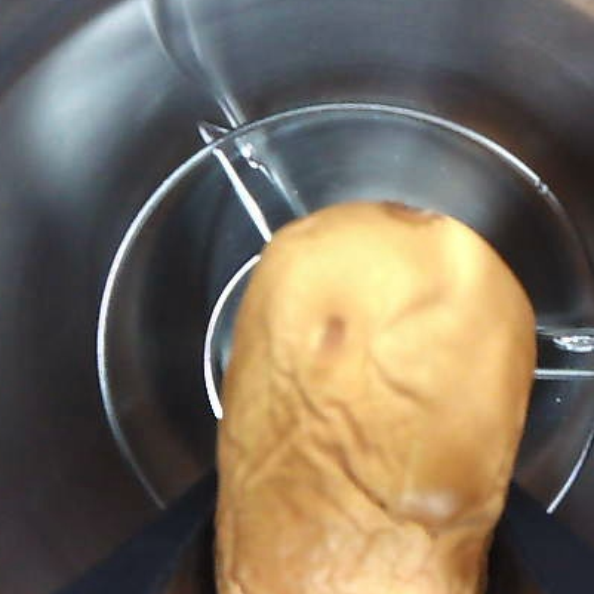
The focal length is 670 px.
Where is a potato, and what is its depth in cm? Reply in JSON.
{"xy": [381, 372], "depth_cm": 6.8}
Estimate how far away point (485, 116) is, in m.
0.11
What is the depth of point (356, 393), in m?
0.07
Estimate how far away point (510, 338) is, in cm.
7.5
